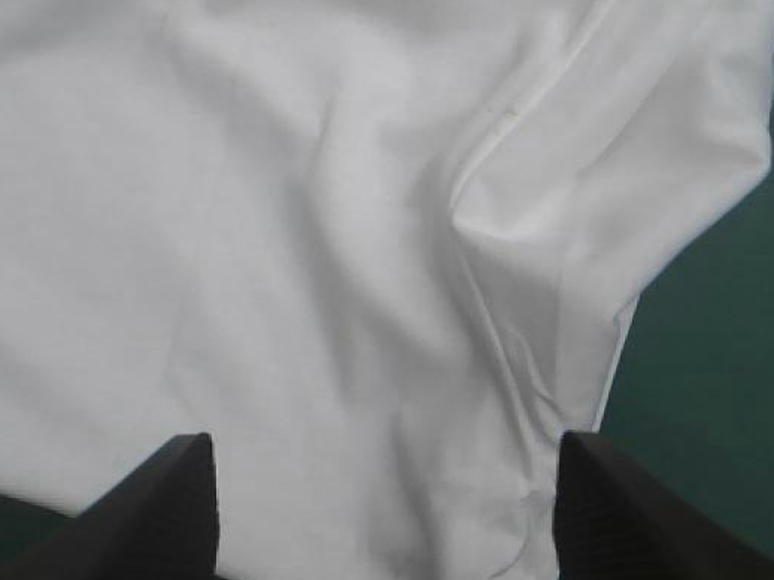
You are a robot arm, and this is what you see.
Quick one: left or right to line the gripper up with the cover near (270,297)? Answer: Left
Should the gripper be moved down or up in the picture so that it moves away from the T-shirt near (197,193)? Answer: Down
In the frame, are the gripper jaws left or right of the T-shirt near (197,193)? Answer: Right
Going by the picture alone, is the T-shirt near (197,193) up or down from the cover near (270,297)? One word. Answer: Up
